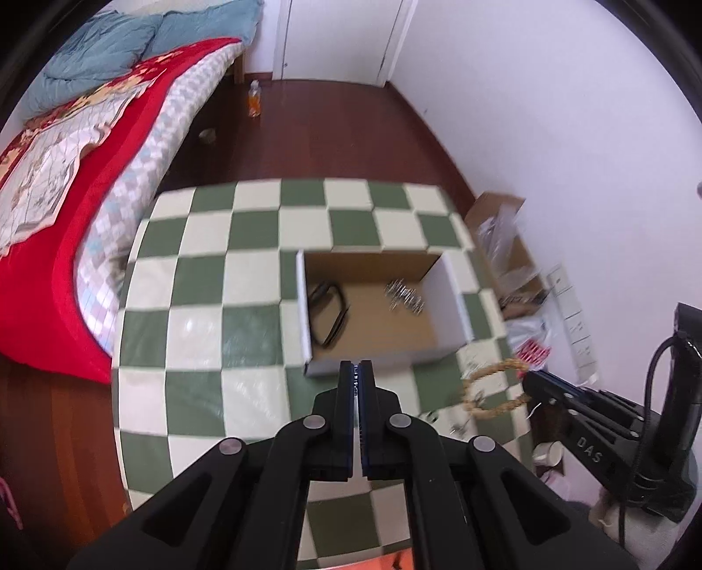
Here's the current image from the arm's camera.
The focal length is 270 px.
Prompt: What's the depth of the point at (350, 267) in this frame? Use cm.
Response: ~32.5 cm

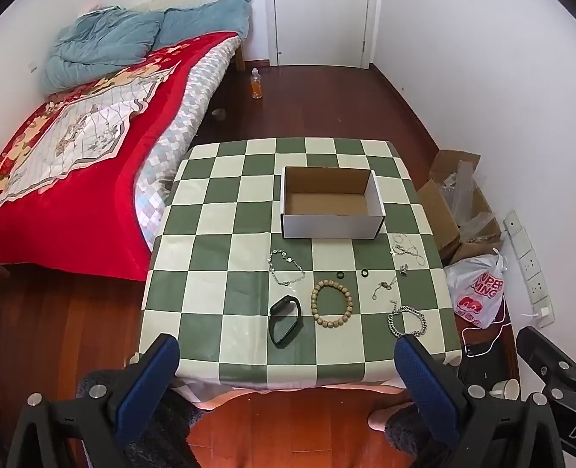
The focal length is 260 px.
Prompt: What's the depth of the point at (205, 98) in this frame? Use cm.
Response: ~92.2 cm

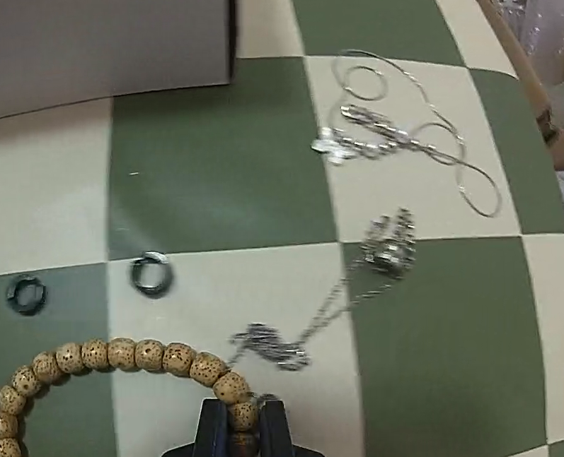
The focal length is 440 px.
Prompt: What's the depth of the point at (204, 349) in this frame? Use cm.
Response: ~12.8 cm

